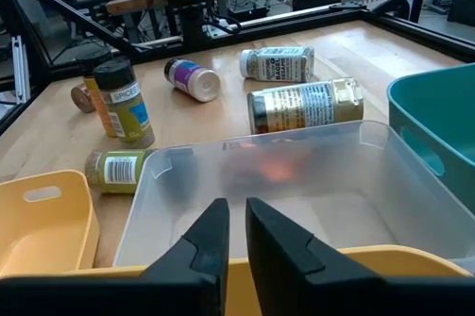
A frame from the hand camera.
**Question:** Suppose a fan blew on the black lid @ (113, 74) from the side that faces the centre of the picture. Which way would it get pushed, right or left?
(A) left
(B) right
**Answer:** (A)

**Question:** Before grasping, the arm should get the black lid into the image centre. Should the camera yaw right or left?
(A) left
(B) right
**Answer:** (A)

